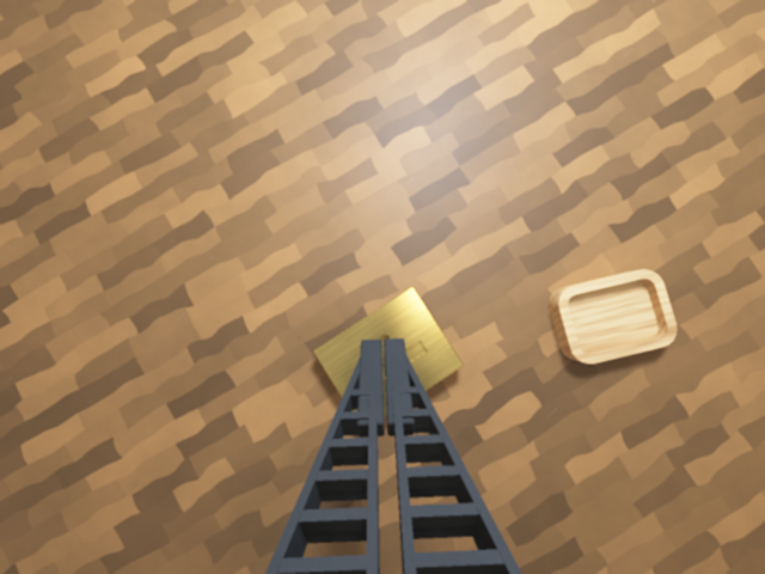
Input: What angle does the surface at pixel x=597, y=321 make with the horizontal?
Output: 0°.
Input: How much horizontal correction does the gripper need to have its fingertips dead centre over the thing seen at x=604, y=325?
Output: 16.8 cm.
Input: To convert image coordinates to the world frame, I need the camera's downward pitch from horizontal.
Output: 86°.
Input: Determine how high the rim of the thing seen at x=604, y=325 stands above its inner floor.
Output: 0.8 cm.
